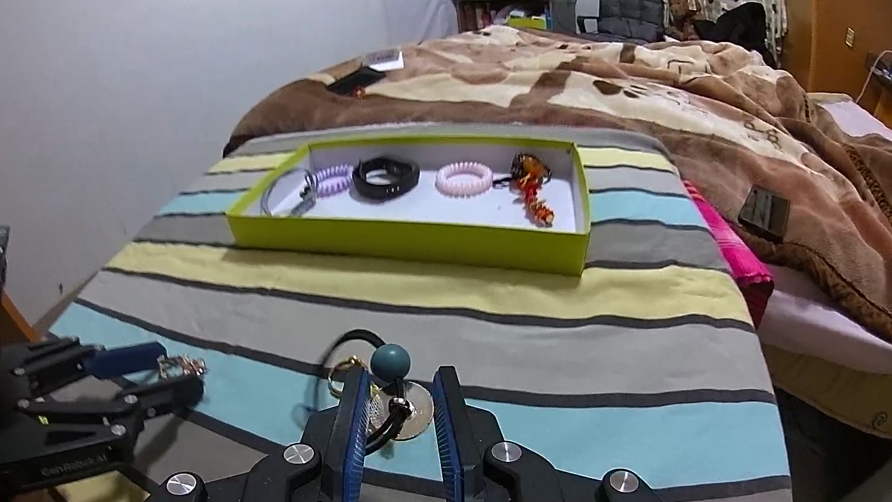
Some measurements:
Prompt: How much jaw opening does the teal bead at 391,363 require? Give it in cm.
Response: 1.3 cm

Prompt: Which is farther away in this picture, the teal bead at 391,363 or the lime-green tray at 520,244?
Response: the lime-green tray

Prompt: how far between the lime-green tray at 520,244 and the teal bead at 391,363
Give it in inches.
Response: 5.3 in

